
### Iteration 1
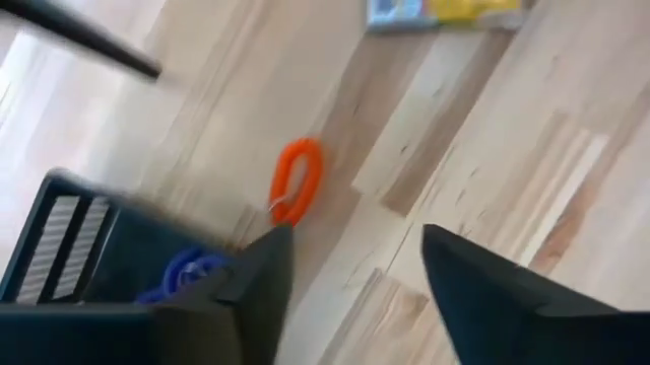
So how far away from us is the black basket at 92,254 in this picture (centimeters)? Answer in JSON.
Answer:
{"estimate_cm": 23.7}
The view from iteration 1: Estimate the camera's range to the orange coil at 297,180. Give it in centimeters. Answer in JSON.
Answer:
{"estimate_cm": 23.0}
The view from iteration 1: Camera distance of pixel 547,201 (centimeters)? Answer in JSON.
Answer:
{"estimate_cm": 21.9}

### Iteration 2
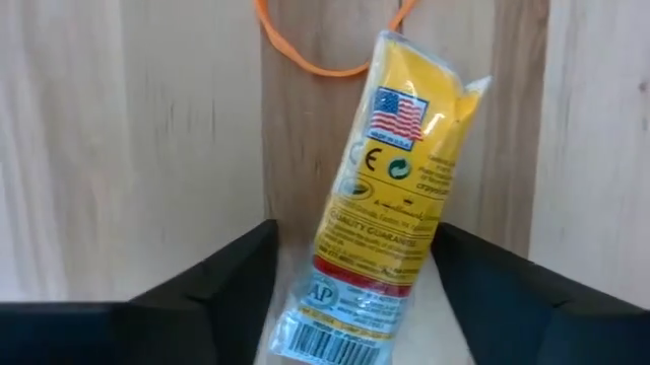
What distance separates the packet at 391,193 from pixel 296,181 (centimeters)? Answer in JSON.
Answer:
{"estimate_cm": 3.5}
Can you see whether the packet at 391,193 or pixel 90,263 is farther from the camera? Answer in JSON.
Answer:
{"estimate": "pixel 90,263"}
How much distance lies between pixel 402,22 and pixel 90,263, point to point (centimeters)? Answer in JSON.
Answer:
{"estimate_cm": 13.3}
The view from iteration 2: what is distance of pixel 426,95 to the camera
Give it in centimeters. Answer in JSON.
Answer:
{"estimate_cm": 8.3}

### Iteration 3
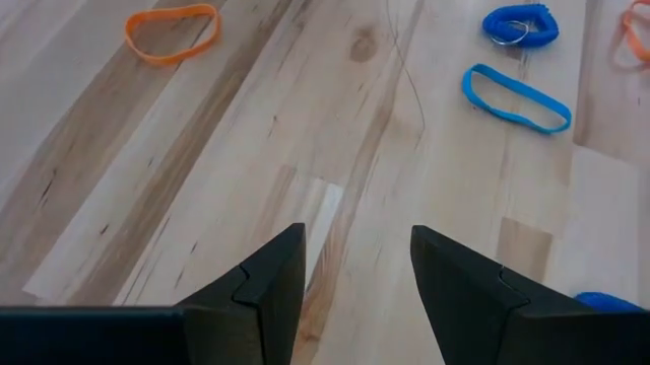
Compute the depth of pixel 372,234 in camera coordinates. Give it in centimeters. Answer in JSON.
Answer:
{"estimate_cm": 18.6}
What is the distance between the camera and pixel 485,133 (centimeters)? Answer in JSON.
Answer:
{"estimate_cm": 21.7}
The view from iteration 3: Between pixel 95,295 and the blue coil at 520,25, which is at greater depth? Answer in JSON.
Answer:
{"estimate": "blue coil at 520,25"}
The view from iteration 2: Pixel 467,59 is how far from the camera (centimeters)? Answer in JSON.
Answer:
{"estimate_cm": 10.1}
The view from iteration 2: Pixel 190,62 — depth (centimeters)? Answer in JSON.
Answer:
{"estimate_cm": 10.2}
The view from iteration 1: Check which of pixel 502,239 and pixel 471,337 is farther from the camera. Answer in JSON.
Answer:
{"estimate": "pixel 502,239"}
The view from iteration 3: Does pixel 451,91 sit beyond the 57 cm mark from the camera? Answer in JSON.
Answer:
{"estimate": false}
